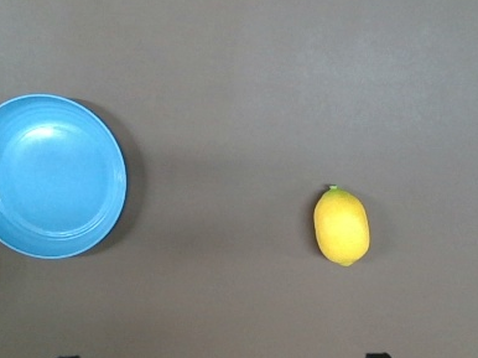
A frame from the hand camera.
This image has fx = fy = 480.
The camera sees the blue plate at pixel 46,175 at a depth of 587 mm.
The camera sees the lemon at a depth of 536 mm.
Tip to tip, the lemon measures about 87 mm.
